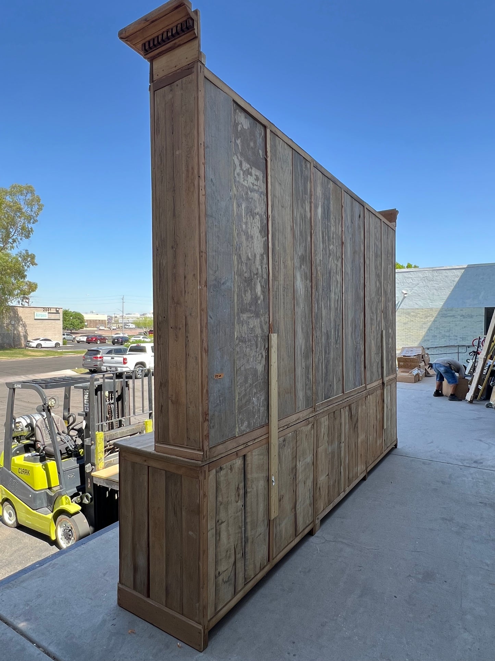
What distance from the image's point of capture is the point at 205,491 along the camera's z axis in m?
2.10

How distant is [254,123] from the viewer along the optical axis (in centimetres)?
259

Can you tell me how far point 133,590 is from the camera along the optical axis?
239 cm

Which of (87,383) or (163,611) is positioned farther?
(87,383)

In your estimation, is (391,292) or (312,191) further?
(391,292)

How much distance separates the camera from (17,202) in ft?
119

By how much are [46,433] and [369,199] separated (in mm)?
9676

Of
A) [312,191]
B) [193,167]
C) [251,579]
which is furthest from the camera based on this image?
[312,191]

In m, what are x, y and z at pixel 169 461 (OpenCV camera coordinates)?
(-0.44, 0.75, 2.20)

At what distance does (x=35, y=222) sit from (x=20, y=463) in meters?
37.6

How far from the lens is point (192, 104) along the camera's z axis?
81.5 inches

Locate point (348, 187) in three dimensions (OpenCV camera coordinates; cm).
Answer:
(111, -156, 423)

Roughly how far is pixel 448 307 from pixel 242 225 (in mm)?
18209

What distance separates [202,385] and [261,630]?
58.2 inches

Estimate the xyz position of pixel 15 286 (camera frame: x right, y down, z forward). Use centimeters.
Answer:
(-2056, -386, 3431)

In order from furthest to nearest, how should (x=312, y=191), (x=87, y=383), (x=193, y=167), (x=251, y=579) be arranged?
1. (x=87, y=383)
2. (x=312, y=191)
3. (x=251, y=579)
4. (x=193, y=167)

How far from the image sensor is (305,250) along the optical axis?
3.29m

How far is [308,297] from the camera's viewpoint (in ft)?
10.9

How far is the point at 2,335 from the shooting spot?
1587 inches

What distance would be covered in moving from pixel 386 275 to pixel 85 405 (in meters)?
4.98

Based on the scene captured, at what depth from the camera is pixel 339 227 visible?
401 centimetres

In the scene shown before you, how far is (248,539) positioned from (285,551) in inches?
23.7

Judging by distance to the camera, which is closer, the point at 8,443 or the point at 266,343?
the point at 266,343
